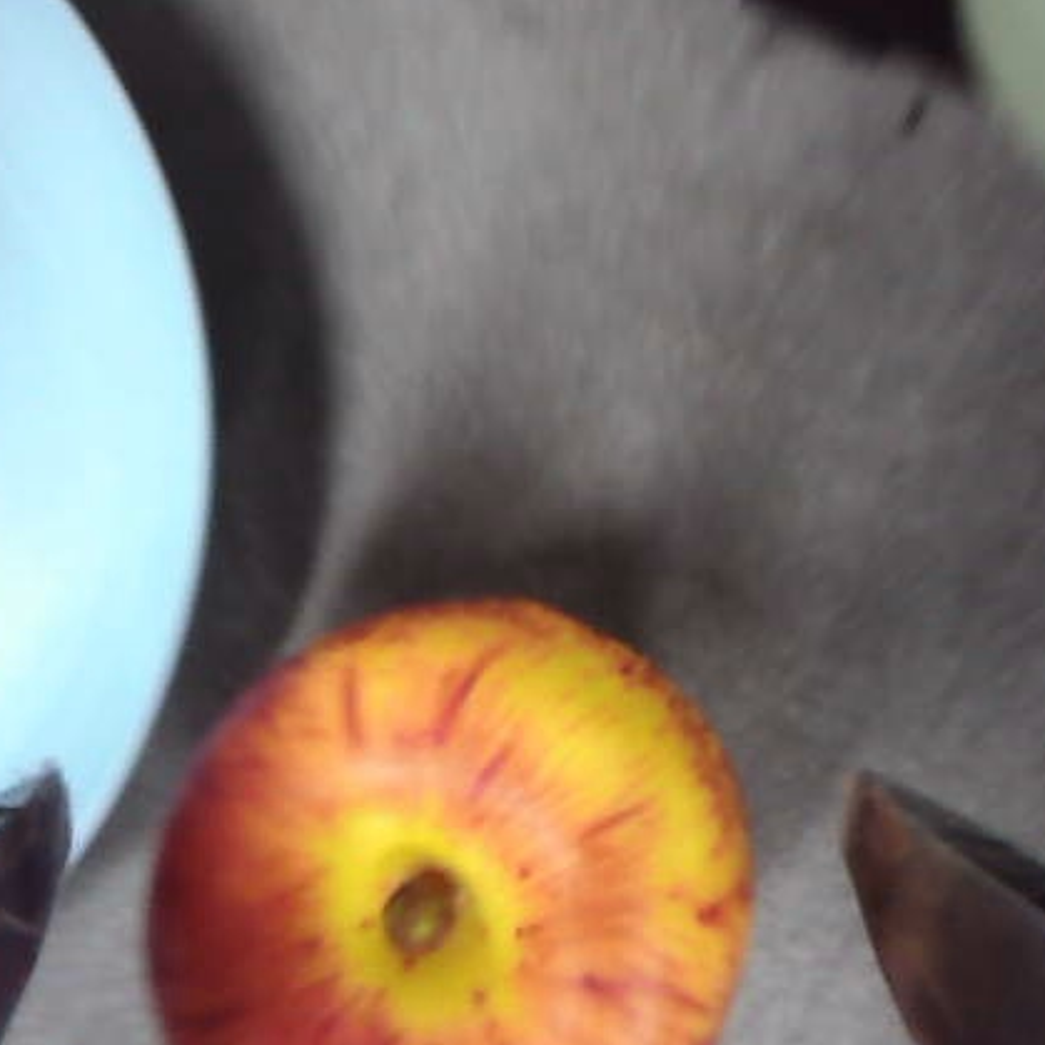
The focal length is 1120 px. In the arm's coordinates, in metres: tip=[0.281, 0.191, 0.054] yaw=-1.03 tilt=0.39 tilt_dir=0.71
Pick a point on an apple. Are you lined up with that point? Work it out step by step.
Apple: at (457, 869)
Going straight down, the gripper lands at: (462, 802)
Offset right in the image ≈ 0.000 m
Offset up in the image ≈ -0.004 m
Image right, in the arm's axes = (cos(yaw), sin(yaw)) = (cos(-1.03), sin(-1.03)) = (0.515, -0.857)
Image up, in the arm's axes = (-sin(yaw), cos(yaw)) = (0.857, 0.515)
Move = offset right × image right + offset up × image up = 0.000 × (0.515, -0.857) + (-0.004) × (0.857, 0.515) = (-0.003, -0.002) m
New position = tip + move = (0.281, 0.191) + (-0.003, -0.002) = (0.278, 0.189) m
Length of the move = √((-0.003)² + (-0.002)²) = 0.004 m
Lined up (within 0.02 m)? 0.004 < 0.02, so yes
